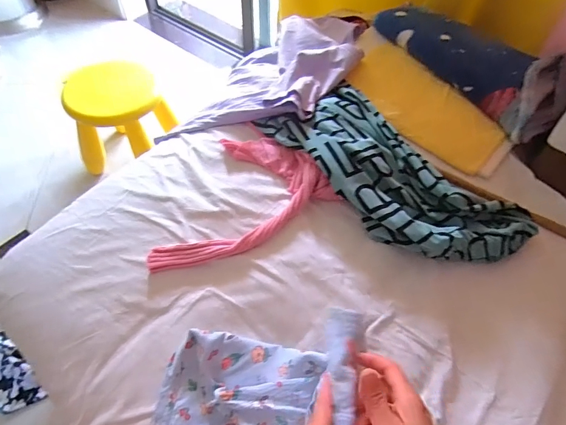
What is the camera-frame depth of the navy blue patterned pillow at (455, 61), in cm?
78.3
